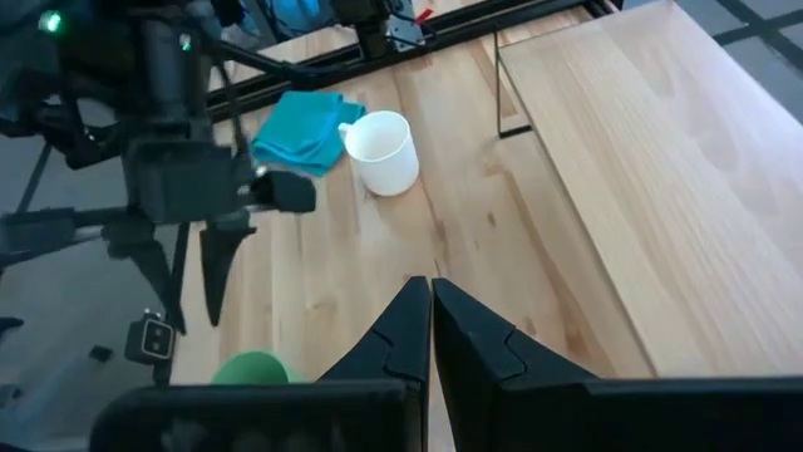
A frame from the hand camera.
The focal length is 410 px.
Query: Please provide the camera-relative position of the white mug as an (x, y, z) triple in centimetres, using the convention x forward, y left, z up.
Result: [55.6, 2.7, 11.7]
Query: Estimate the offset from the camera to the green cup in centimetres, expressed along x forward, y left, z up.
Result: [38.1, 13.4, -13.5]
